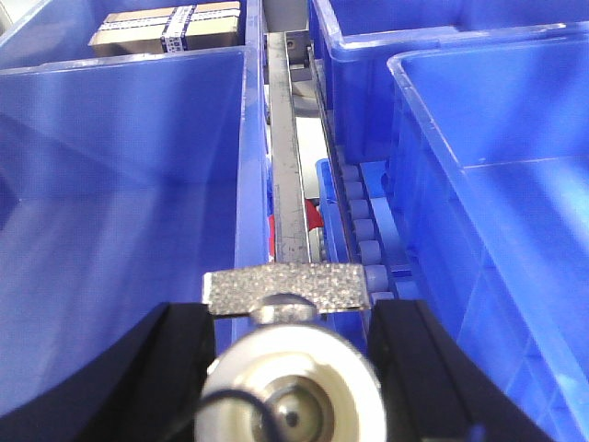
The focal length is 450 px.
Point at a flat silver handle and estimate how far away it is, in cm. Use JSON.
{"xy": [285, 287], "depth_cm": 11.2}
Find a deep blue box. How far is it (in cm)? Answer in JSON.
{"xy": [120, 183], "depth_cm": 57.4}
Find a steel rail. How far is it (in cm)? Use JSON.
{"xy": [287, 167], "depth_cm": 59.6}
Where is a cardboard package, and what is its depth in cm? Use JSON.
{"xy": [170, 23], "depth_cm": 74.0}
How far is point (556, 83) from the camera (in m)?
0.50
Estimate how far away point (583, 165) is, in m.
0.55
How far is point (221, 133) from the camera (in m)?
0.53
